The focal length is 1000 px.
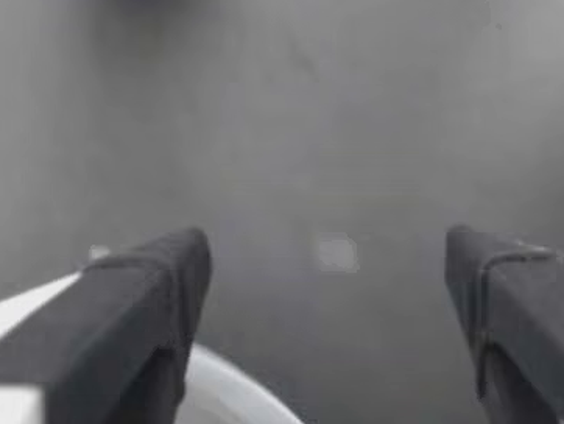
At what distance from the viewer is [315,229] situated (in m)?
0.466

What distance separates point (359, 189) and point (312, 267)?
5.5 cm

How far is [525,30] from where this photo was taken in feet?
1.934

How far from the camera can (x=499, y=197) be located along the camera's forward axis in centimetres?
49.8

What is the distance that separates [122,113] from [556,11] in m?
0.284

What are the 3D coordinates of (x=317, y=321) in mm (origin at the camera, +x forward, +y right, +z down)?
(434, 15, 48)

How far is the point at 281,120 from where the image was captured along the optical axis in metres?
0.507

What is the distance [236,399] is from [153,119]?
0.519 feet

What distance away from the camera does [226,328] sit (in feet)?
1.394

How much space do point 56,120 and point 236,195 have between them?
93 millimetres

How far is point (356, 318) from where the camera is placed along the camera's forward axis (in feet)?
1.437

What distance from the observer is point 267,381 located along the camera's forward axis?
1.352 feet

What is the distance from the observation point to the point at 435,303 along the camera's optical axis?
1.473 ft

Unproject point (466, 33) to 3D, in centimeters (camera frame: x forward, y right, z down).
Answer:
(57.8, 10.8, -10.5)

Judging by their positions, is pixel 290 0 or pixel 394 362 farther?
pixel 290 0

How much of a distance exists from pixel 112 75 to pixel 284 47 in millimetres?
95

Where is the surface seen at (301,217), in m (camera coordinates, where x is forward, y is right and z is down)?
(0.469, 0.009, 0.003)

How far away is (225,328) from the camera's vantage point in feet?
1.394

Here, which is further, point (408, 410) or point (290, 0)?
point (290, 0)
